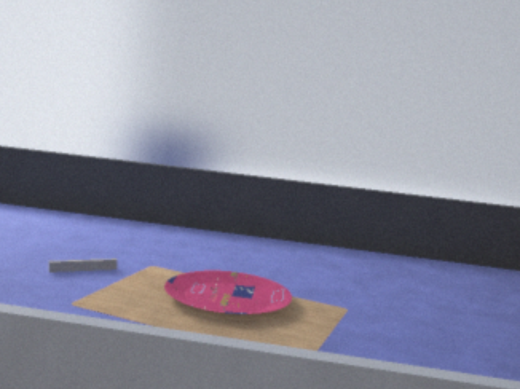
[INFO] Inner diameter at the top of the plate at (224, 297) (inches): 9
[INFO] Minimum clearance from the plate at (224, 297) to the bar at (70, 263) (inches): 5
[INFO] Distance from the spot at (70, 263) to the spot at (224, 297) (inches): 12
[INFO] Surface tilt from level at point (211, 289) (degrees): 1
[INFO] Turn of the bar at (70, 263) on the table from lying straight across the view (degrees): 27
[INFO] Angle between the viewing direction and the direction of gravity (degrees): 80
